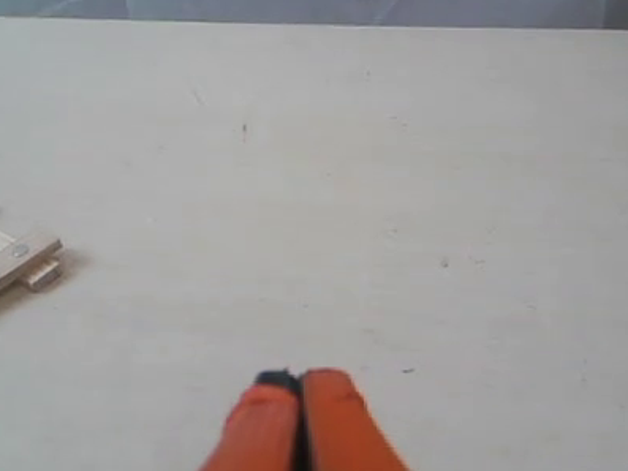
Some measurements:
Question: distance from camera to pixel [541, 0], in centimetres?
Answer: 74.6 centimetres.

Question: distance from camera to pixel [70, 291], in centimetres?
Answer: 39.6 centimetres.

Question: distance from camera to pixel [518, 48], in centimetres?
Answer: 62.4 centimetres.

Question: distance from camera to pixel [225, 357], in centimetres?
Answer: 36.0 centimetres.

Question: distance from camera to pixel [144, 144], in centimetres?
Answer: 50.7 centimetres.

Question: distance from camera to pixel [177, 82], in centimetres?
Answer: 57.8 centimetres.

